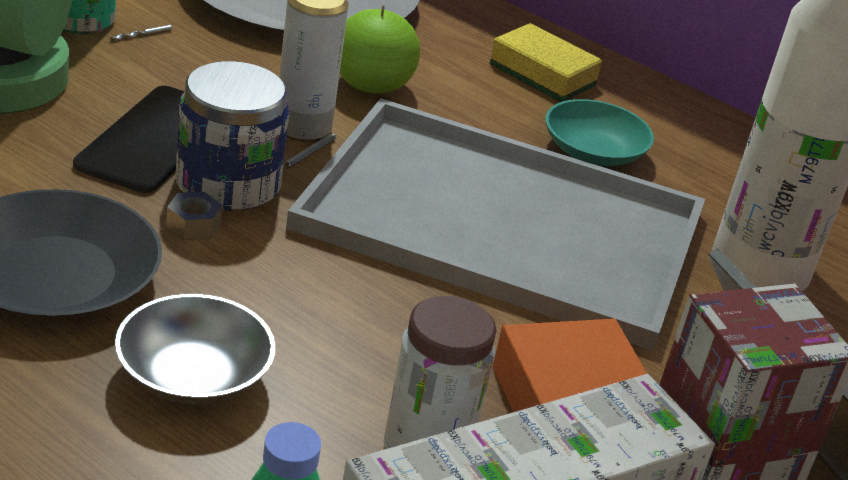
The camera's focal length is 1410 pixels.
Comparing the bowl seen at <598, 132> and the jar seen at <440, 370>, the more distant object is the bowl.
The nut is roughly 42 millimetres across.
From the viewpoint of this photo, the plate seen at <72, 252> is 1088 millimetres away.
